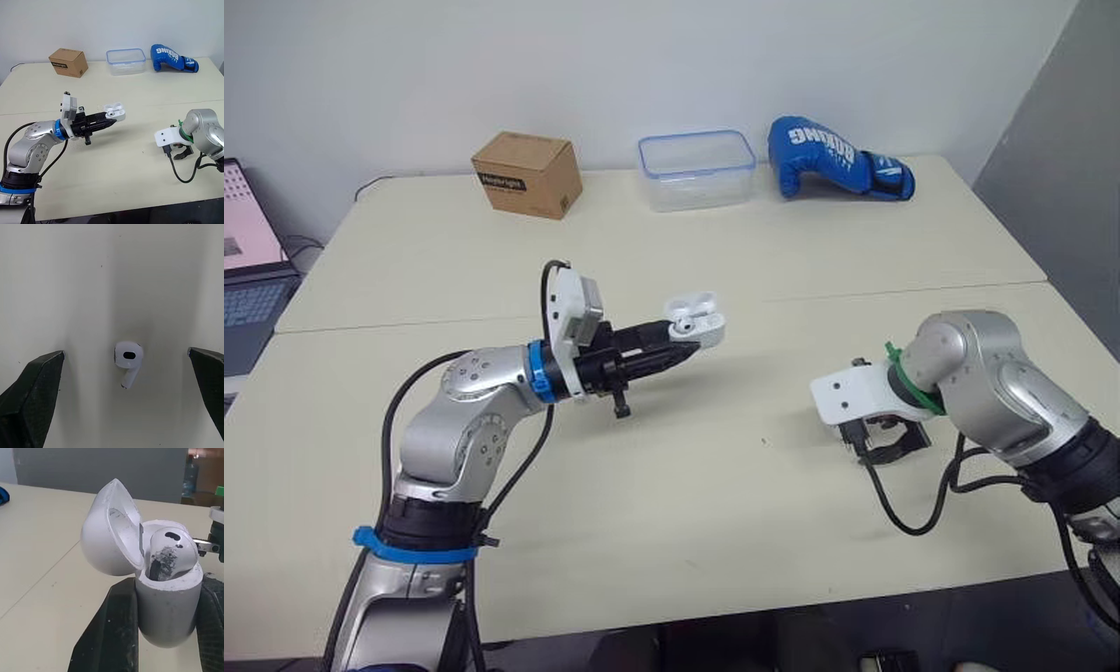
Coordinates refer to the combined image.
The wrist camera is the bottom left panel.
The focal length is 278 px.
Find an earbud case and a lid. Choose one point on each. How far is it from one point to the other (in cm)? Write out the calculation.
Earbud case: at (165, 607), depth ≈ 7.8 cm
Lid: at (107, 531), depth ≈ 7.6 cm
Offset in the image plane ≈ 2.6 cm
Depth offset = 7.8 - 7.6 = 0.2 cm
Total distance = √(offset in the image plane² + depth offset²) = √(2.6² + 0.2²) = 2.6 cm
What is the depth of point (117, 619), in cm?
6.8
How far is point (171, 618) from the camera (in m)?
0.080
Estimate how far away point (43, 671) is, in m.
0.244
